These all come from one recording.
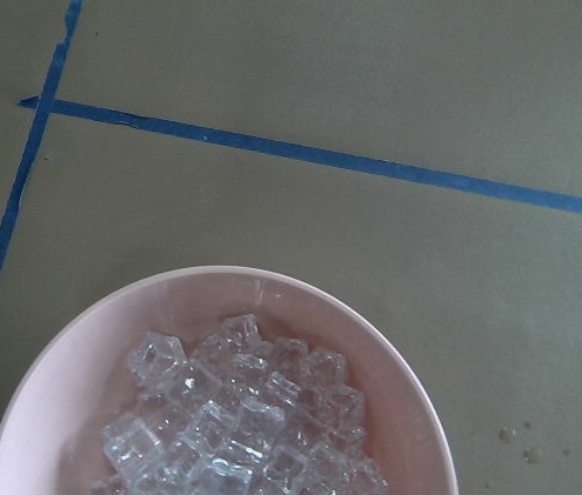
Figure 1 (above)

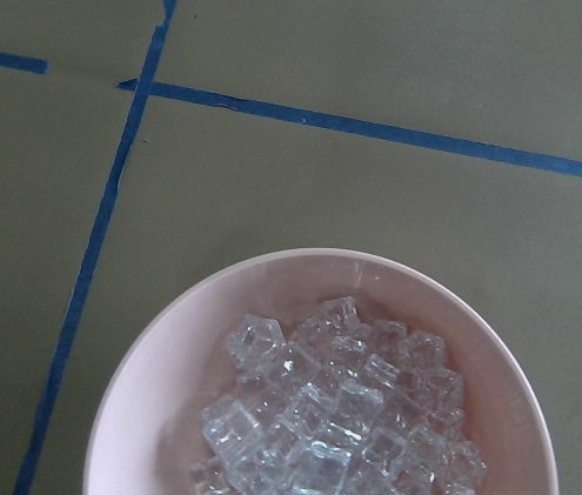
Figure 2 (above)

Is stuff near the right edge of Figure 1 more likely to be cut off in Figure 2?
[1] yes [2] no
[1] yes

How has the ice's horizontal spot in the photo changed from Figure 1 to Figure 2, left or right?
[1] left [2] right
[2] right

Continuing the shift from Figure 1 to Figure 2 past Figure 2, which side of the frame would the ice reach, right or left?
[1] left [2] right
[2] right

